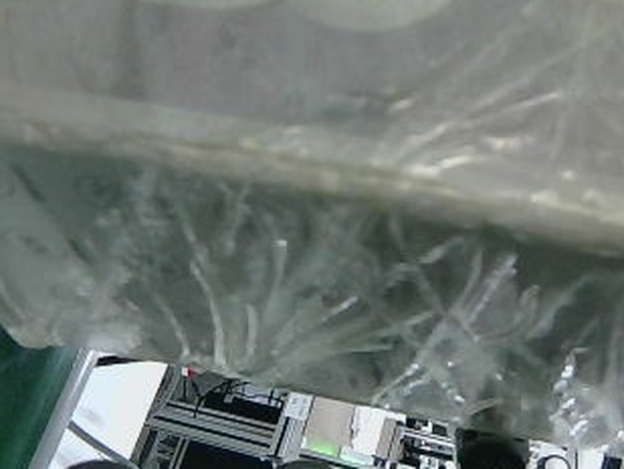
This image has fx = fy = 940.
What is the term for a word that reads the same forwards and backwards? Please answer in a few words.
A palindrome.
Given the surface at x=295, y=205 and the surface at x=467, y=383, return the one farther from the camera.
The surface at x=467, y=383.
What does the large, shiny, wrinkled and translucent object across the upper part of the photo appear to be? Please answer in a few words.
A clear plastic bag or wrapping.
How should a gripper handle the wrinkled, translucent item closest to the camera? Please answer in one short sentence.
It should be grasped gently to avoid tearing it or catching its loose folds.
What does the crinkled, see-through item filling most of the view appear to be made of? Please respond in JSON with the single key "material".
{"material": "plastic"}
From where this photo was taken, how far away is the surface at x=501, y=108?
Approximately 12.3 cm.
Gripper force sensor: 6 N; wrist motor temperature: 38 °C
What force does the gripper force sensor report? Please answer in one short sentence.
The gripper force sensor reports 6 N.
